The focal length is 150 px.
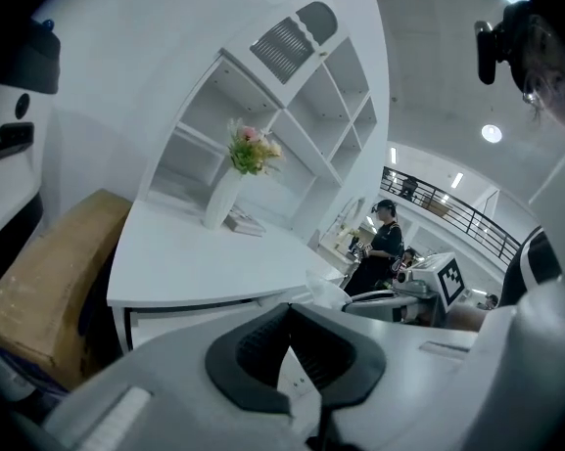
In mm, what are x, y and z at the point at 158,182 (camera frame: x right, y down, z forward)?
(-528, -188, 518)

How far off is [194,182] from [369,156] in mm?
1959

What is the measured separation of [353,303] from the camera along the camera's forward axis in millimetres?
177

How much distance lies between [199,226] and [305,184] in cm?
91.2

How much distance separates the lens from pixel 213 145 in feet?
1.41

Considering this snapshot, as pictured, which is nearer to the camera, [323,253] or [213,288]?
[213,288]

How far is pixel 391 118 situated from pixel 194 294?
5.80m

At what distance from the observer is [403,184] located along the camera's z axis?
12.940ft

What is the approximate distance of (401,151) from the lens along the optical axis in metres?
3.85

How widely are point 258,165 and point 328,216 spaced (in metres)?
1.41

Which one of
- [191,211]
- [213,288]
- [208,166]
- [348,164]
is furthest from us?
[348,164]

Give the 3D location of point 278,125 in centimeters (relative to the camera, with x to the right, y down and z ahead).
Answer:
(-2.3, -49.6, 65.9)

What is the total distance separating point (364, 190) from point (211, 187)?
207.1 centimetres

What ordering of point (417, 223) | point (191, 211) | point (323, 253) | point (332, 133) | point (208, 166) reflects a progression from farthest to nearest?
point (417, 223) → point (323, 253) → point (332, 133) → point (208, 166) → point (191, 211)

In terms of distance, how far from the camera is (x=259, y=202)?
97.3 cm

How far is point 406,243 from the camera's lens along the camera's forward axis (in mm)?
3380

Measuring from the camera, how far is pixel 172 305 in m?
0.18

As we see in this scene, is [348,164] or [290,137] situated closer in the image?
[290,137]

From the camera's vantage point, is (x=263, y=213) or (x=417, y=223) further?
(x=417, y=223)

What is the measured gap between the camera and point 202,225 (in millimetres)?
463

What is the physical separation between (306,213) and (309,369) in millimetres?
1143

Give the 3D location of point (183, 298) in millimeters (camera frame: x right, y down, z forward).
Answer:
(-157, 114, 194)

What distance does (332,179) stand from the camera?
3.331 feet
